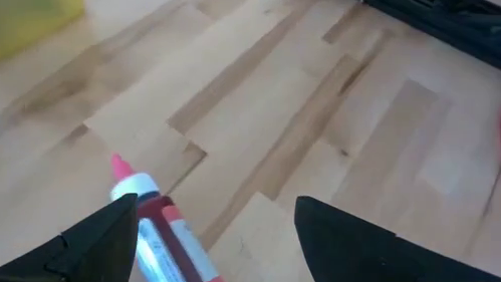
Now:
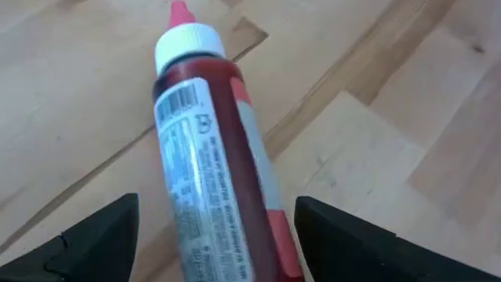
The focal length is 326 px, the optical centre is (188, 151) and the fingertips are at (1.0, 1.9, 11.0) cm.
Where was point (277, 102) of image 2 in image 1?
[214, 203]
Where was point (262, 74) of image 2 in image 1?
[204, 183]
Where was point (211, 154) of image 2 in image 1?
[164, 263]
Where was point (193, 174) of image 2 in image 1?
[157, 276]
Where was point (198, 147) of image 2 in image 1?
[156, 260]
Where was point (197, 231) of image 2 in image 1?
out of view
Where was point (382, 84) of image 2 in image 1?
[282, 184]
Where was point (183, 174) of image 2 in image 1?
[152, 277]
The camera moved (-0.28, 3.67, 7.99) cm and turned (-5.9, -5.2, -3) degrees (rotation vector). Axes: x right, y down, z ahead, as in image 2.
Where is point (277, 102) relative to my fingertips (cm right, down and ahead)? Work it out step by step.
In image 1: (214, 203)
Lens distortion: small
Without the rotation = (214, 203) rotated by (5.9, 5.2, 3) degrees = (242, 171)
Parallax in y = 171 − 102 = 69 px
Pixels from centre = 171 − 151 = 20 px
Depth = (focal length × move down − pixels from centre × move ahead) / parallax = (326 × 3.67 − 20 × 7.99) / 69 = (1196.42 − 159.8) / 69 = 1036.62 / 69 = 15.0 cm
Right of the camera = (x − centre x) × depth / focal length = (277 − 188) × 15.0 / 326 = 4.1 cm
Down from the camera = (y − centre y) × depth / focal length = (102 − 151) × 15.0 / 326 = -2.3 cm
Offset = (right, down, depth) − fingertips = (4.1, -2.3, 15.0) − (1.0, 1.9, 11.0) = (3.1, -4.2, 4.0) cm
If I closed now, would that point be between the fingertips? no
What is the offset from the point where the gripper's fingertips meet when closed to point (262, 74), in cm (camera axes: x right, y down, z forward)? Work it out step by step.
In image 1: (204, 183)
Lens distortion: small
Without the rotation = (204, 183) rotated by (5.9, 5.2, 3) degrees = (233, 151)
Parallax in y = 151 − 74 = 77 px
Pixels from centre = 151 − 151 = 0 px
Depth = (focal length × move down − pixels from centre × move ahead) / parallax = (326 × 3.67 − 0 × 7.99) / 77 = (1196.42 − 0) / 77 = 1196.42 / 77 = 15.5 cm
Right of the camera = (x − centre x) × depth / focal length = (262 − 188) × 15.5 / 326 = 3.5 cm
Down from the camera = (y − centre y) × depth / focal length = (74 − 151) × 15.5 / 326 = -3.7 cm
Offset = (right, down, depth) − fingertips = (3.5, -3.7, 15.5) − (1.0, 1.9, 11.0) = (2.5, -5.6, 4.5) cm
If I closed now, would that point be between the fingertips? no
